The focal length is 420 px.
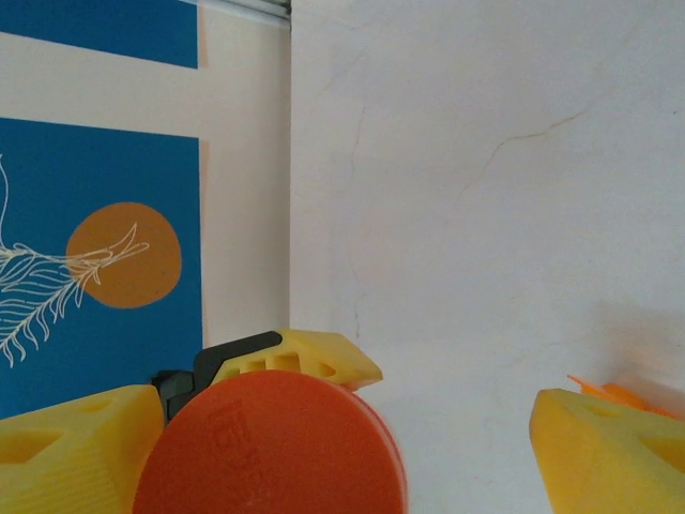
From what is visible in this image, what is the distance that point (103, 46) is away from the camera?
598mm

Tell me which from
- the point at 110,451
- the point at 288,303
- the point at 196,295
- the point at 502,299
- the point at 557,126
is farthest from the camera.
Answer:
the point at 288,303

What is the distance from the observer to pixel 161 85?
642 mm

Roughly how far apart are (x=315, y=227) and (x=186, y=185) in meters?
0.23

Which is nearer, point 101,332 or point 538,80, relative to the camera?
point 538,80

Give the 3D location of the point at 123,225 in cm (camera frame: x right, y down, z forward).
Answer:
(-32.7, -4.8, 63.0)

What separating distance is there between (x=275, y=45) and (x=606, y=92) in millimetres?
600

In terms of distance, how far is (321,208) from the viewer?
608 mm

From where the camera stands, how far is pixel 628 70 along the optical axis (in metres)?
0.27

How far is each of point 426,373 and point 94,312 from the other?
1.609 feet

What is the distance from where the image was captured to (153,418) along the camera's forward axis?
9.1 cm

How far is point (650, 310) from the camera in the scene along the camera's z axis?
26.4 centimetres

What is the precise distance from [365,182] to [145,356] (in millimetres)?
444

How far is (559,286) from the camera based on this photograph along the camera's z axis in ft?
1.03

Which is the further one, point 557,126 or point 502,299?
point 502,299

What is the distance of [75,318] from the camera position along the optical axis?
0.61m

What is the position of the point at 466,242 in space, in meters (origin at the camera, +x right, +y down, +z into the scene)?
(0.116, -0.013, 0.387)

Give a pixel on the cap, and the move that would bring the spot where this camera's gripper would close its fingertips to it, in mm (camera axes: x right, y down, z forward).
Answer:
[268, 444], offset (-15, 1, -17)
